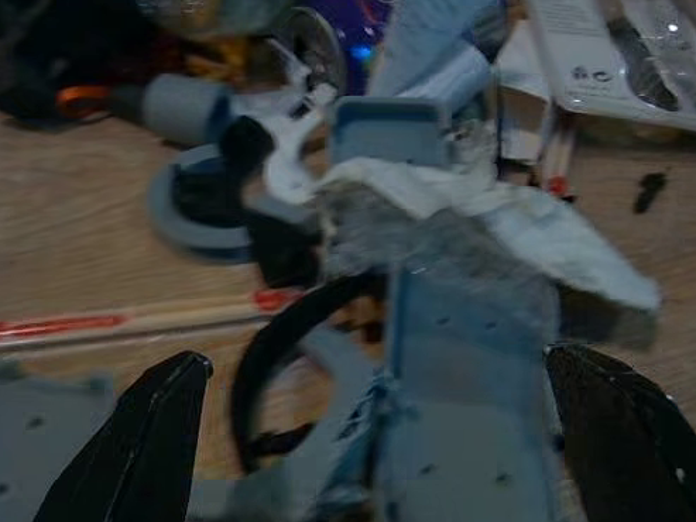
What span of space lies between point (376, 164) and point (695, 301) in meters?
0.13

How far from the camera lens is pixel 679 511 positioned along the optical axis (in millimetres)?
68

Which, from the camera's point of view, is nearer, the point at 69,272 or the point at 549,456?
the point at 549,456

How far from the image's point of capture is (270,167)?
0.822ft

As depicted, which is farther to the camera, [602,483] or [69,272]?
[69,272]

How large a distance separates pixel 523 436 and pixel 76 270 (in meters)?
0.16

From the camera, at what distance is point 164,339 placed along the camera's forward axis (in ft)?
0.61

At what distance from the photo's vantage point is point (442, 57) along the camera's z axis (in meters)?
0.25

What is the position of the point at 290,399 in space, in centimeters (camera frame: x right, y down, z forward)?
(-1.8, 4.2, 17.1)

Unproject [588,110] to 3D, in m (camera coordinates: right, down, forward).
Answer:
(0.108, -0.067, 0.264)

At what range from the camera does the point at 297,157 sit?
0.850 ft

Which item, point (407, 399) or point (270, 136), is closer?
point (407, 399)

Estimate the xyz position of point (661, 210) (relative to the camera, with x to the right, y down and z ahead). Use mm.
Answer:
(132, -21, 249)

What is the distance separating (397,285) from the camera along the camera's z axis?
0.17 meters

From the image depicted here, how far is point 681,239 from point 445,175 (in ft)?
0.35

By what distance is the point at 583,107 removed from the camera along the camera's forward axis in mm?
264

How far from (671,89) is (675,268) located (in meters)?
0.12

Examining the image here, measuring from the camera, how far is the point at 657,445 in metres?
0.07

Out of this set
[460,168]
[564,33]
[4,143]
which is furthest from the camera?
[564,33]

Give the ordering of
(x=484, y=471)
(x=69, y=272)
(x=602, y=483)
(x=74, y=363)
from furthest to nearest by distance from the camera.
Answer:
(x=69, y=272), (x=74, y=363), (x=484, y=471), (x=602, y=483)

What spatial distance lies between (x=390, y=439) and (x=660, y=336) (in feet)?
0.34

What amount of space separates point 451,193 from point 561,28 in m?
0.17

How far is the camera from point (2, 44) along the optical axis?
263 mm
